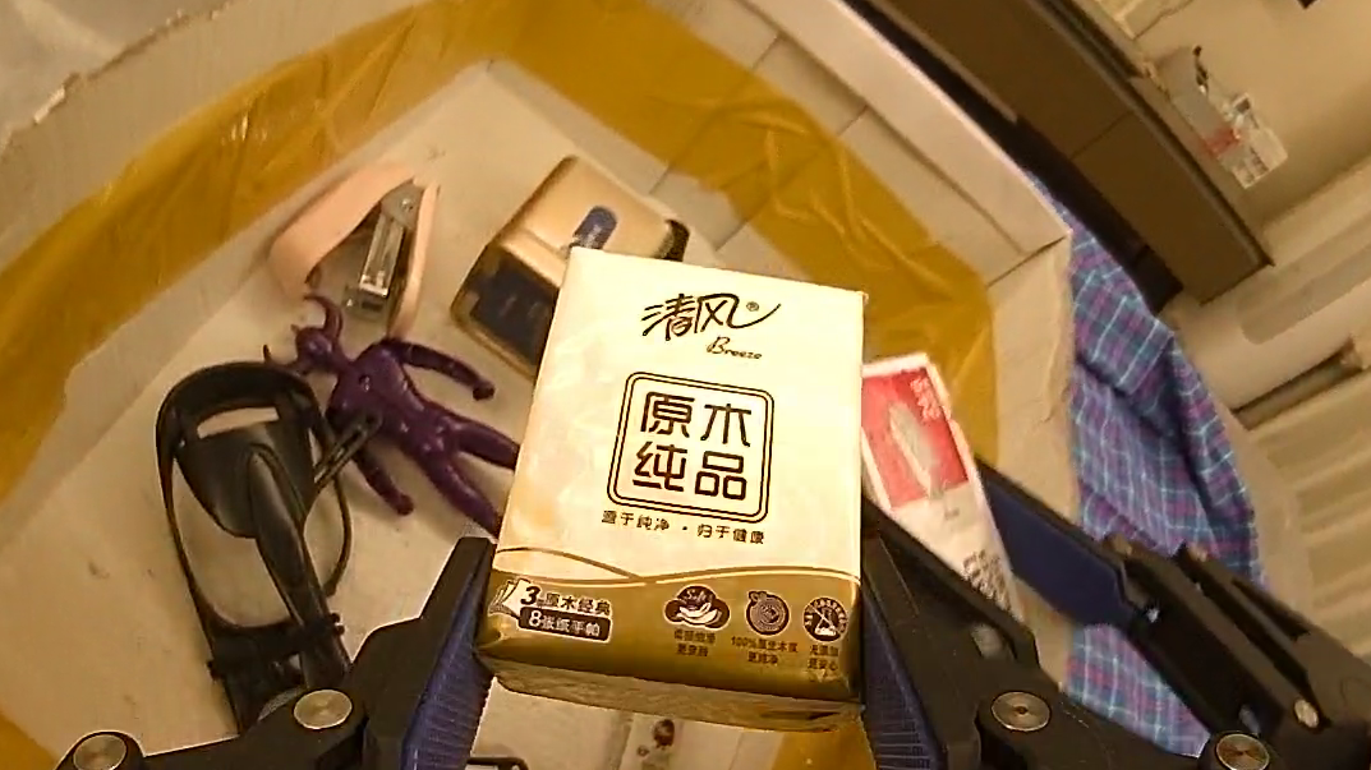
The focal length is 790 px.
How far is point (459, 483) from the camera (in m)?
0.22
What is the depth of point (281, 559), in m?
0.17
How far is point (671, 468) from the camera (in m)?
0.11
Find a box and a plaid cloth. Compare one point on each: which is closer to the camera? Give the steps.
Box: at (677, 547), depth ≈ 10.4 cm
Plaid cloth: at (1154, 461), depth ≈ 48.9 cm
Compare the depths: 10.4 < 48.9
Closer: box
